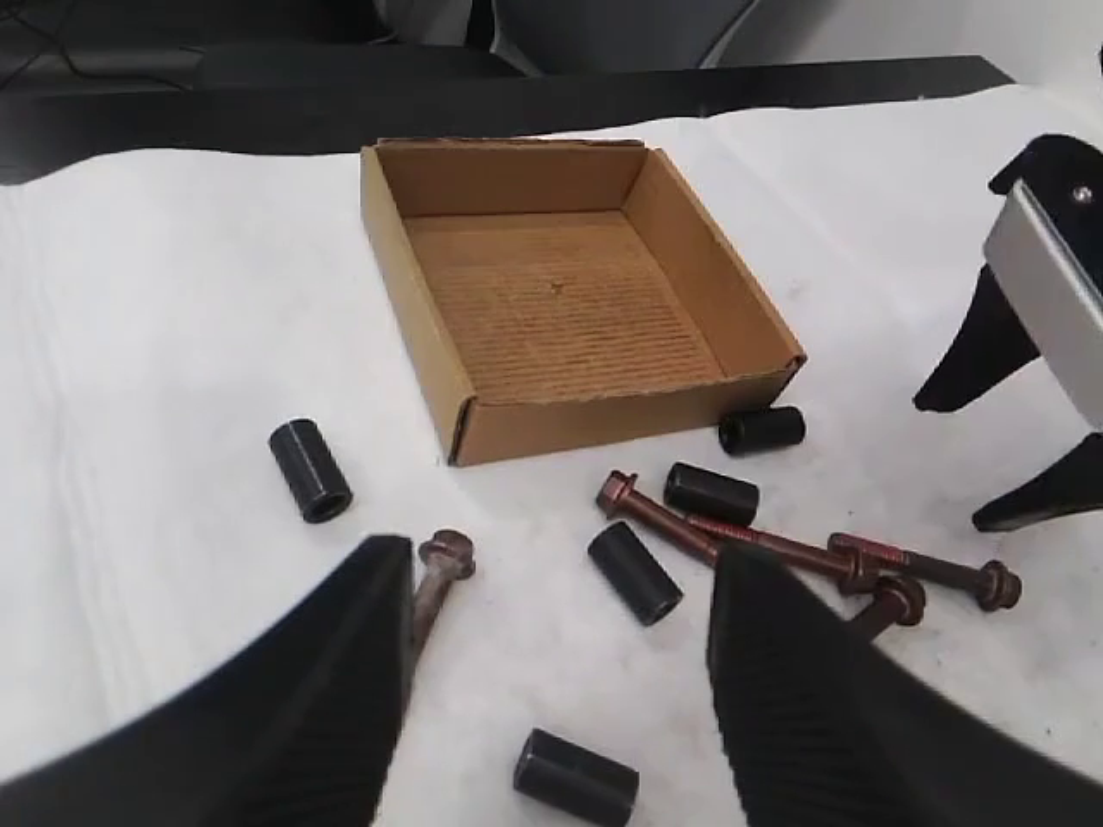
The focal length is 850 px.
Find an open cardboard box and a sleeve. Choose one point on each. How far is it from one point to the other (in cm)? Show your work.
Open cardboard box: pixel (569, 309), depth: about 39.9 cm
Sleeve: pixel (579, 776), depth: about 24.4 cm
Offset in the image plane: about 14.6 cm
Depth offset = 39.9 - 24.4 = 15.5 cm
Straight-line distance = sqrt(offset in the image plane^2 + depth offset^2) = sqrt(14.6^2 + 15.5^2) = 21.3 cm
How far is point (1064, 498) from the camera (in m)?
0.288
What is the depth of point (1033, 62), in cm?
75.5
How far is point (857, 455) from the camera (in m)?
0.386
